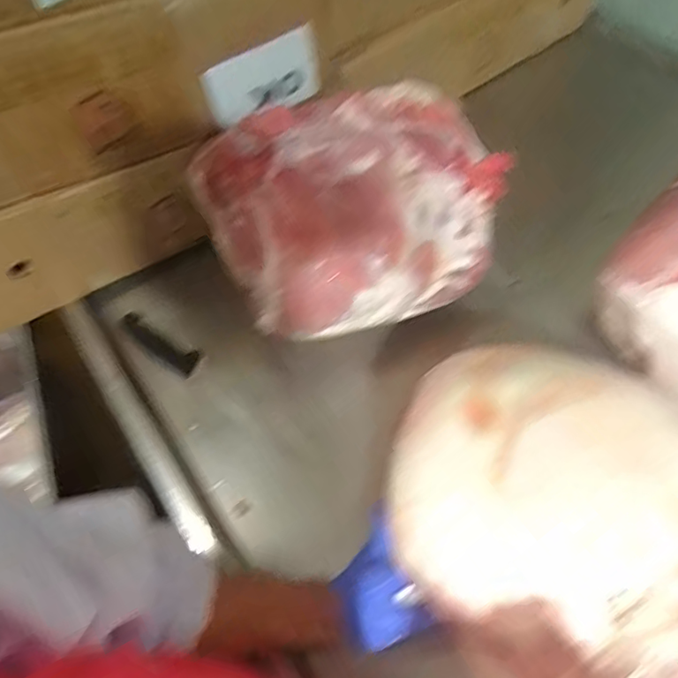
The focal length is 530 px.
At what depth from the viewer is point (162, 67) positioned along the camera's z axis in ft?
2.030

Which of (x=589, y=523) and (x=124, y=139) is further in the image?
(x=124, y=139)

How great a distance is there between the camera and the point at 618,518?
0.354 m

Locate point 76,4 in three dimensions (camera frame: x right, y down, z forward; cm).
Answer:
(-26.6, -33.8, 54.1)

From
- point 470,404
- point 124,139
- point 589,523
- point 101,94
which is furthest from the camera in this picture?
point 124,139

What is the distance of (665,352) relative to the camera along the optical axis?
54.2 centimetres

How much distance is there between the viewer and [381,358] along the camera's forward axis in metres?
0.705

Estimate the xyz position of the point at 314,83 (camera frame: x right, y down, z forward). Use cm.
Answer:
(-3.3, -35.0, 73.2)

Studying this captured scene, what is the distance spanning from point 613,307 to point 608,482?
25.6 centimetres

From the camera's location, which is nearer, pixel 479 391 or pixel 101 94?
pixel 479 391

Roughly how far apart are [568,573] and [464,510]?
0.075m

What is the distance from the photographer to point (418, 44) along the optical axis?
2.884 ft

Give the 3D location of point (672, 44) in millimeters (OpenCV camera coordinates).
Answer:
(721, -637, 1156)

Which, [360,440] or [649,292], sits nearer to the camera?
[649,292]

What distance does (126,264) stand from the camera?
774mm

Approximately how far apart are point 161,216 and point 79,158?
0.136 metres

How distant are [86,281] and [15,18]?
0.351 metres

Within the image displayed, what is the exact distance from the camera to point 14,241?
2.152ft

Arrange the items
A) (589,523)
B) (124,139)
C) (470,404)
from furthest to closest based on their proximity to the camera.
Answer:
(124,139), (470,404), (589,523)

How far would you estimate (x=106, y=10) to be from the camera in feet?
1.796

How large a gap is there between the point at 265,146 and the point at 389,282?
20.8cm

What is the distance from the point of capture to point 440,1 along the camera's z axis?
33.47 inches

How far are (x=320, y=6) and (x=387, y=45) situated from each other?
0.529 ft
